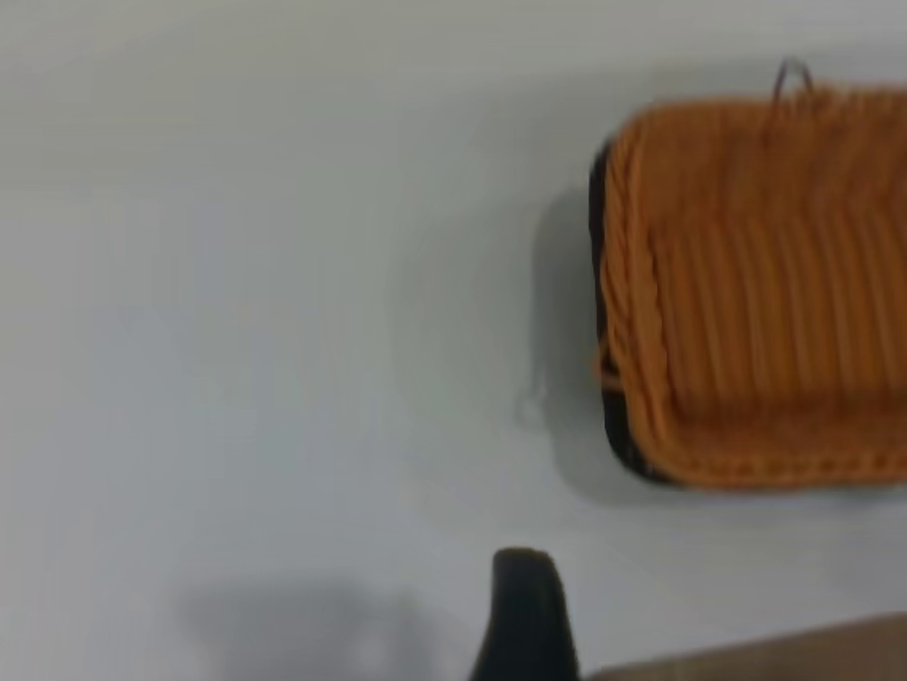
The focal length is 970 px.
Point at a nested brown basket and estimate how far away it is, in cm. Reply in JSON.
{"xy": [764, 287], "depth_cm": 57.4}
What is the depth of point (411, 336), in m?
0.611
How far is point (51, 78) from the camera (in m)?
0.645
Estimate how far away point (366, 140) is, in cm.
64.6
